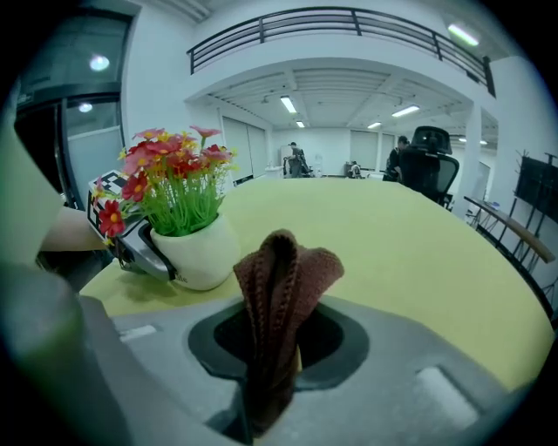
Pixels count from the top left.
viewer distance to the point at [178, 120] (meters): 1.72
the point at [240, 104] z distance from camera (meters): 2.94
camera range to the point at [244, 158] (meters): 4.34
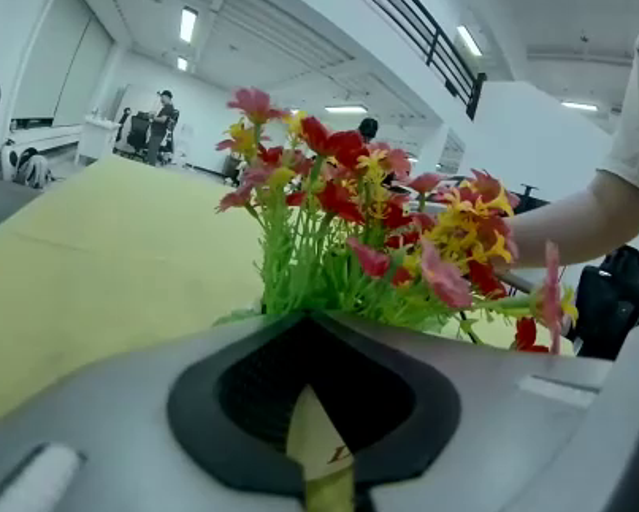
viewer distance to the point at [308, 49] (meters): 2.60
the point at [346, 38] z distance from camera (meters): 1.84
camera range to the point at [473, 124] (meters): 3.43
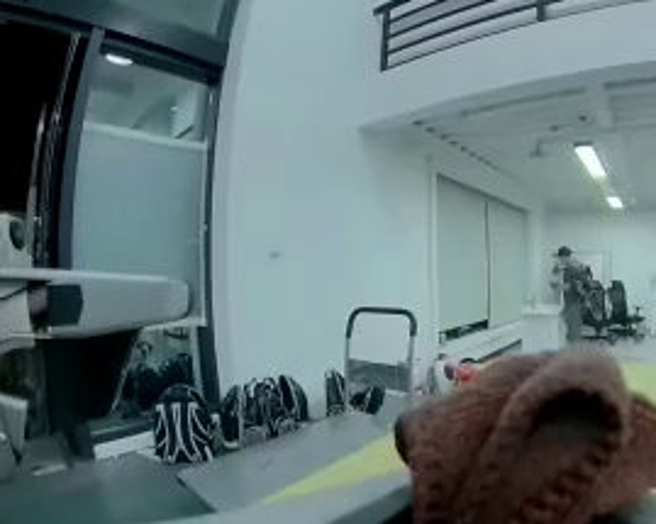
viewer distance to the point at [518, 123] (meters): 3.28
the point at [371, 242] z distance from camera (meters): 3.46
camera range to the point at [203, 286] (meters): 2.81
